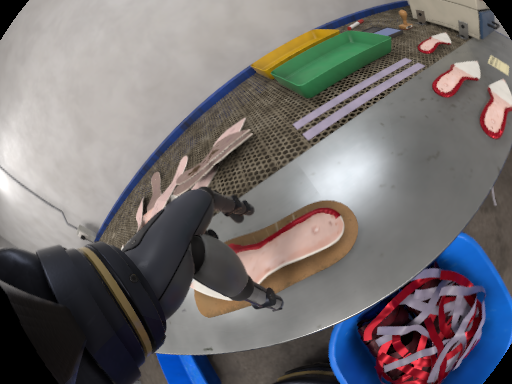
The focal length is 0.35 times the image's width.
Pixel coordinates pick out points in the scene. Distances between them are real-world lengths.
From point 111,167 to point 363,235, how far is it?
111.9 centimetres

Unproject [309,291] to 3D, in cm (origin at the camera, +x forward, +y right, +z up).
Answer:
(17.7, 6.1, -11.4)

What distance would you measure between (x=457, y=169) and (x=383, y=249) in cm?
15.3

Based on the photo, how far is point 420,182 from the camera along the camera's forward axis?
0.501 feet

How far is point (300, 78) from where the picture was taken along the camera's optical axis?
40.1cm

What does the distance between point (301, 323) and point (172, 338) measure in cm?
26.1

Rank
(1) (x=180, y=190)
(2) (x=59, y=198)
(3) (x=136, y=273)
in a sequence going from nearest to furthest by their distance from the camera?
(3) (x=136, y=273) → (1) (x=180, y=190) → (2) (x=59, y=198)

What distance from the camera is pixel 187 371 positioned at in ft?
2.604

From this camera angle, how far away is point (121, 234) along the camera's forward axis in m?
0.641

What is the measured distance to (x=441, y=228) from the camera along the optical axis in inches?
4.62

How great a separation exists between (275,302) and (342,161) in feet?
0.656

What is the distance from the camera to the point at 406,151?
178 millimetres

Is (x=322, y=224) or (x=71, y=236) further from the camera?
(x=71, y=236)

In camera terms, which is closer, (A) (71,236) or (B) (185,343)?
(B) (185,343)

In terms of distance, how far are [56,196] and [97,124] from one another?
73.7 cm

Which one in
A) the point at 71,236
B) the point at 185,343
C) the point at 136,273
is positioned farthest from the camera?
the point at 71,236

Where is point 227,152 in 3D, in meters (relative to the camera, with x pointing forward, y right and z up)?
(0.351, -0.057, 0.079)

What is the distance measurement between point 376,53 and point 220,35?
1.936ft

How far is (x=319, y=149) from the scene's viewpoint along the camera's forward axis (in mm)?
264

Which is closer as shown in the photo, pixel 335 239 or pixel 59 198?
pixel 335 239

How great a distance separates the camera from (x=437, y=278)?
0.231 metres

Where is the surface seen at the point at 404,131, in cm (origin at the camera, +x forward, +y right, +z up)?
(18.9, 21.8, 8.9)

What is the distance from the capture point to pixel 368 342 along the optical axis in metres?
0.266
